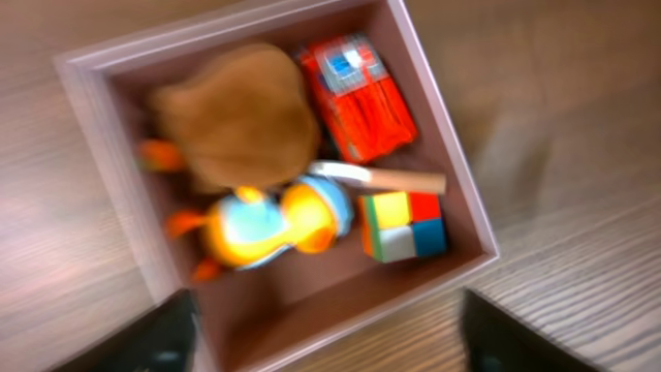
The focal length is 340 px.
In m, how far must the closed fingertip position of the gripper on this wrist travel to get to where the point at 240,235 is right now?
0.142

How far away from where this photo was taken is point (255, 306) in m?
0.267

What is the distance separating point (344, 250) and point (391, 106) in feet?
0.413

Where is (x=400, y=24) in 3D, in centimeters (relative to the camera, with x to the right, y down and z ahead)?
(4.3, -10.1, 20.8)

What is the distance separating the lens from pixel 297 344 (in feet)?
0.616

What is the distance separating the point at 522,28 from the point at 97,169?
1.321 ft

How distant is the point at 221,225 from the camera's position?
0.225 metres

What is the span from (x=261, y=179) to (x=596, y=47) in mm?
371

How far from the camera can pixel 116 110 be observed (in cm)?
19.0

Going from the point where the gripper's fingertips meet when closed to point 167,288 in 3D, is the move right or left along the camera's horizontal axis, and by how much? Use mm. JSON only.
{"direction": "left", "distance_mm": 90}

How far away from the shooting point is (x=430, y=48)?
31.0 centimetres

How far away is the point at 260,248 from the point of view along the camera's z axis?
9.01 inches

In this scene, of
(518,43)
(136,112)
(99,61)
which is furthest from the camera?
(518,43)

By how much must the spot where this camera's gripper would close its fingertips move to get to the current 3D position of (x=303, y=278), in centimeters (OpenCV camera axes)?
(-2.2, 4.2, 18.1)

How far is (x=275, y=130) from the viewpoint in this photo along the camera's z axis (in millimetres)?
204

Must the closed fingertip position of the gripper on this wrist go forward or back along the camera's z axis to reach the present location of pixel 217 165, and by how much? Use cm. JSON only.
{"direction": "forward", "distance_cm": 11.2}

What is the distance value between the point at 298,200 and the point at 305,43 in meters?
0.110

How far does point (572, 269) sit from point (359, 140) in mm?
263

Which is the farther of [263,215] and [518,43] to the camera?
[518,43]

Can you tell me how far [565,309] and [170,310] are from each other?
1.205 feet

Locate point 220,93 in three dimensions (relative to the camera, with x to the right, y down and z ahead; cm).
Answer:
(-6.5, -5.5, 19.6)

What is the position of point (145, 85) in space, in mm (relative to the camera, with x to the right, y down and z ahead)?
(-121, -66, 217)

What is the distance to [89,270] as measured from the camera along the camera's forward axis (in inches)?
9.85

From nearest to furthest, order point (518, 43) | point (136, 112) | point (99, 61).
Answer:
point (99, 61) → point (136, 112) → point (518, 43)

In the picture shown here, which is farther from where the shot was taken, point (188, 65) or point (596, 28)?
point (596, 28)

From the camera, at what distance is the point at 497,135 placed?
12.46 inches
